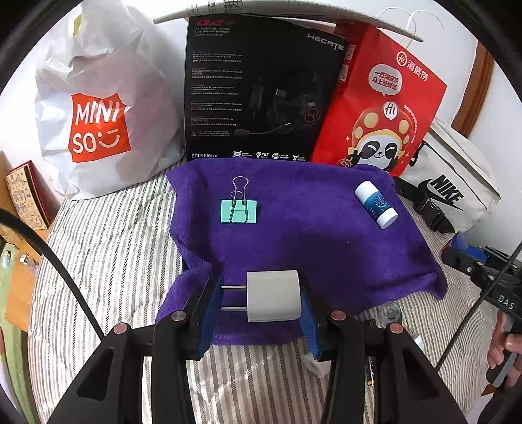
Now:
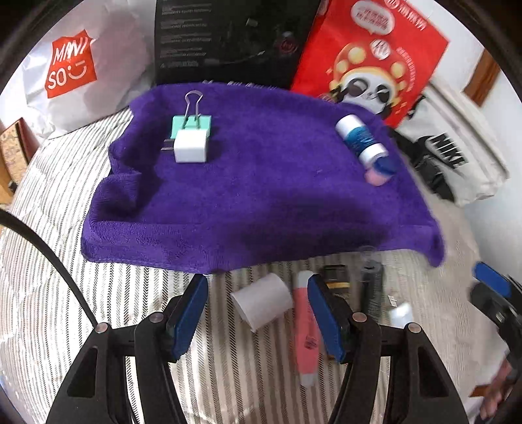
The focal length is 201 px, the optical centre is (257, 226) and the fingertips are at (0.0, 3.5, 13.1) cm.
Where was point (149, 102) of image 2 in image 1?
[192, 181]
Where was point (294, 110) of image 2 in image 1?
[321, 180]
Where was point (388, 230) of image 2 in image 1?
[401, 279]
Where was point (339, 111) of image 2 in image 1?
[357, 176]
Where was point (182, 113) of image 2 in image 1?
[230, 197]
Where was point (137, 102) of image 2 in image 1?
[177, 177]
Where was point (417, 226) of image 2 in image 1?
[423, 268]
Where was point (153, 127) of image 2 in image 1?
[202, 210]
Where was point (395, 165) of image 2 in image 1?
[405, 221]
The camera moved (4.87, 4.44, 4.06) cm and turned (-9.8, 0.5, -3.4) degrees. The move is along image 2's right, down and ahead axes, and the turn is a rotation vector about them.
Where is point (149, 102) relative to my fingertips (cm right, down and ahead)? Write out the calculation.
Match in image 1: (192, 181)
Lens distortion: too large to triangulate
Depth ≈ 17.2 cm
Right of the camera ≈ -12.3 cm
Down from the camera ≈ -14.1 cm
From the fingertips = (right, down, depth) - fingertips = (-12.3, -14.1, 17.2) - (0.0, 3.5, 13.1) = (-12.3, -17.6, 4.1) cm
Between the fingers? no
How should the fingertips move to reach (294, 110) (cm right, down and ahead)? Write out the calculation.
Match in image 1: (321, 180)
Lens distortion: too large to triangulate
Depth ≈ 23.8 cm
Right of the camera ≈ 5.1 cm
Down from the camera ≈ -15.9 cm
From the fingertips = (right, down, depth) - fingertips = (5.1, -15.9, 23.8) - (0.0, 3.5, 13.1) = (5.1, -19.4, 10.7) cm
Between the fingers? no
